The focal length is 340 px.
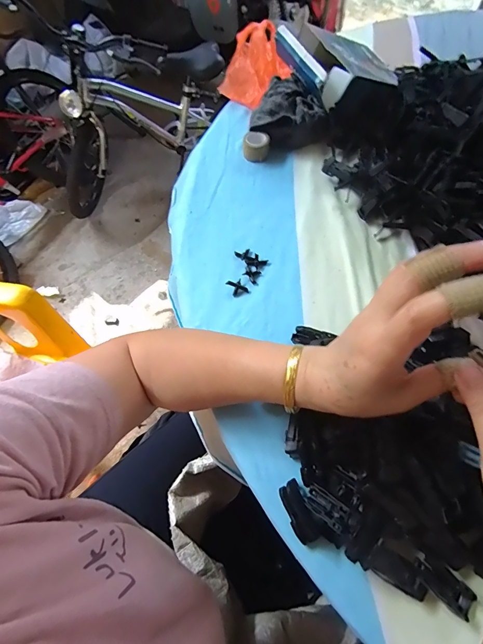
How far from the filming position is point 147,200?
1.666 m

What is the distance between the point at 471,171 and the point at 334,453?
30.7 centimetres

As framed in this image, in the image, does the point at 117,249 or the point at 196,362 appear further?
the point at 117,249

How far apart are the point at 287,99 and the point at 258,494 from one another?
52.0cm

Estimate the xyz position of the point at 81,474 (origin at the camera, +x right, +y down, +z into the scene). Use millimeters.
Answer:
(-121, 116, 261)

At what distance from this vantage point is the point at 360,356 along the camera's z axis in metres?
0.212

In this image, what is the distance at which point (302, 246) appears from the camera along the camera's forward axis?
42.8 centimetres

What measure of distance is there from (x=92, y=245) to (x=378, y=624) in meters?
1.702

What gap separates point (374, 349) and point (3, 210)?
6.440ft

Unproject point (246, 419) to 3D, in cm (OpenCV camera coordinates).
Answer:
(0.5, 9.5, 33.5)

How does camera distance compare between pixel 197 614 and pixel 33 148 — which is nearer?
pixel 197 614

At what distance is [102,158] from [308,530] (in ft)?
5.405

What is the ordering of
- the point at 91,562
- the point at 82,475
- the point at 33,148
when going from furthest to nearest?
the point at 33,148, the point at 82,475, the point at 91,562

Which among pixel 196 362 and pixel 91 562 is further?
pixel 196 362

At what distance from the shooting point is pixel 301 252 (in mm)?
424

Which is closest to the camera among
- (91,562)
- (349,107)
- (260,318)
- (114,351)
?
(91,562)

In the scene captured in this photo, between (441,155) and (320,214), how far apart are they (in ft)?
0.472

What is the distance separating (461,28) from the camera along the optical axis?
0.706m

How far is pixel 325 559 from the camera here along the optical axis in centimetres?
28.2

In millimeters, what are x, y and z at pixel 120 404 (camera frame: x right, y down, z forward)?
(-103, 70, 292)

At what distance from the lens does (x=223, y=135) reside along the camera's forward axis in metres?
0.545

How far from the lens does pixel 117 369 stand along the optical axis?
12.41 inches

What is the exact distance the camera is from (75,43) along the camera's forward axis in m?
1.030
